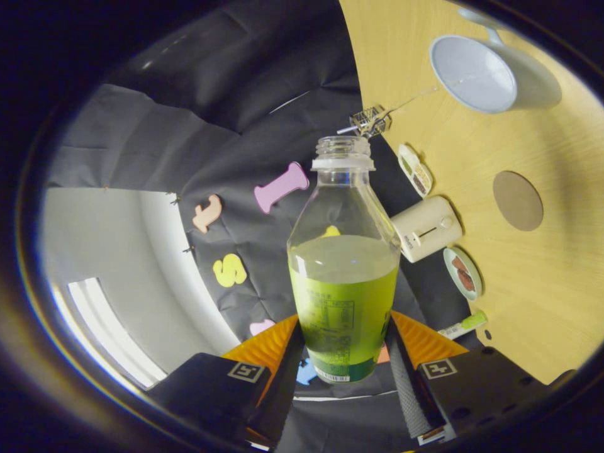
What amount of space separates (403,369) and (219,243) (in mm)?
1125

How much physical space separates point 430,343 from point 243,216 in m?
0.992

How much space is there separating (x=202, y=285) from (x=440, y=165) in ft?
4.761

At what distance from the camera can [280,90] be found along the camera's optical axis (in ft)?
2.368

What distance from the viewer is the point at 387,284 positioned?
8.5 centimetres

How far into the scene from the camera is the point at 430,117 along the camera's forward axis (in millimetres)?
306

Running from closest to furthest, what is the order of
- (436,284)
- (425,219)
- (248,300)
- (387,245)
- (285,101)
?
1. (387,245)
2. (425,219)
3. (436,284)
4. (285,101)
5. (248,300)

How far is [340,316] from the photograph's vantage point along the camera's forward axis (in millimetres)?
86

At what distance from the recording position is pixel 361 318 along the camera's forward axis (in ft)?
0.282

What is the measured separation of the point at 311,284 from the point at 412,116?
1.716 ft

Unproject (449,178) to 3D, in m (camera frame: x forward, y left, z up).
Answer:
(0.397, -0.362, 0.144)

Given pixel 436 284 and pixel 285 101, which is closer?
pixel 436 284

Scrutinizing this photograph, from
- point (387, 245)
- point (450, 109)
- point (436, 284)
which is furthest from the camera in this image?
point (436, 284)

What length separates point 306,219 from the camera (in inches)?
3.72

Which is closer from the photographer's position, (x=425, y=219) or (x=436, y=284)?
(x=425, y=219)

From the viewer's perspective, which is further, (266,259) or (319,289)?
(266,259)

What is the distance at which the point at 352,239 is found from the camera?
84 millimetres

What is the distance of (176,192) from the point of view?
1.139m

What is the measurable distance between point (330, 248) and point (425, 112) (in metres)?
0.442

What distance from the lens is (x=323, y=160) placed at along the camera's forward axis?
0.303 ft

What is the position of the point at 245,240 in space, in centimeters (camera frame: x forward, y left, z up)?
(99.0, 28.5, -7.8)

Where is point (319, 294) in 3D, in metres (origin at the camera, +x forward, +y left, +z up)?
(0.086, -0.007, -0.035)

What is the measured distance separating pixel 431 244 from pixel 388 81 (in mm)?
498
